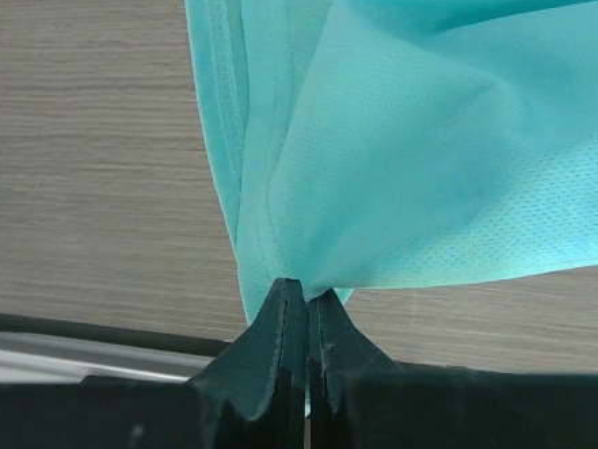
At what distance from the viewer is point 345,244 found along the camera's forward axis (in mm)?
155

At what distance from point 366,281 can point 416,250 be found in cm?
1.6

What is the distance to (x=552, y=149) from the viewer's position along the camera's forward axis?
0.14 m

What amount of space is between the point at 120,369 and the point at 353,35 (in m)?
0.29

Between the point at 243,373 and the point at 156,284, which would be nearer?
the point at 243,373

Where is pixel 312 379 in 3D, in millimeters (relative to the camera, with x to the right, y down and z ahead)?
(2, 24, 82)

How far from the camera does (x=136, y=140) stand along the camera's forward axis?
0.26 metres

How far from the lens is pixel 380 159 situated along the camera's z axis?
16.4 cm

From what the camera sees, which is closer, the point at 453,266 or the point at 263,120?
the point at 453,266

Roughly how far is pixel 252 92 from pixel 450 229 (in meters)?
0.11

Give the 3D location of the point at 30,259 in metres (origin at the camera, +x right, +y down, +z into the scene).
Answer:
(-0.162, 0.021, 0.325)

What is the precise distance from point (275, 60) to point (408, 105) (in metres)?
0.07

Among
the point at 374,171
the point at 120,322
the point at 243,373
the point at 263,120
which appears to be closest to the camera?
the point at 243,373

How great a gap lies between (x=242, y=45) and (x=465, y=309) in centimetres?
16.8

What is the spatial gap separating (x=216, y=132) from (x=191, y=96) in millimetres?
24

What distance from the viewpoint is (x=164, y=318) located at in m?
0.33

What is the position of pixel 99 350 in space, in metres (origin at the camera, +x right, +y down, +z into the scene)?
(-0.140, 0.089, 0.378)

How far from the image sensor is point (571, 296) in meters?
0.25

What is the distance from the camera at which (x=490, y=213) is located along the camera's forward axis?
0.14 m

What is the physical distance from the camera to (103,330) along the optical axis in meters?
0.36

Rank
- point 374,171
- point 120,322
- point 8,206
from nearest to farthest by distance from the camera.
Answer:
point 374,171 < point 8,206 < point 120,322

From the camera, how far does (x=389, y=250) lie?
14.7 cm

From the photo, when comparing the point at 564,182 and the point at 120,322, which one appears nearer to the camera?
the point at 564,182
